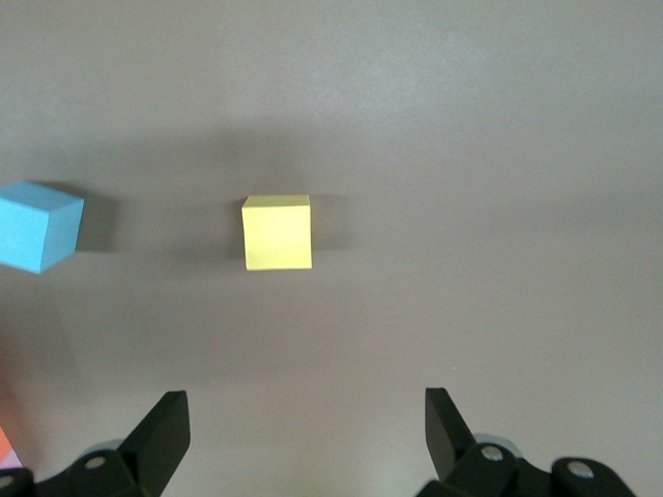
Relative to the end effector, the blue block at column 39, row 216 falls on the left.
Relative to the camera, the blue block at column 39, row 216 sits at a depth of thirty-five centimetres.
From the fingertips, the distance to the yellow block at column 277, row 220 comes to twenty-two centimetres.
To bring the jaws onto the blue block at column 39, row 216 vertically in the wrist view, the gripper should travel seven centimetres up.
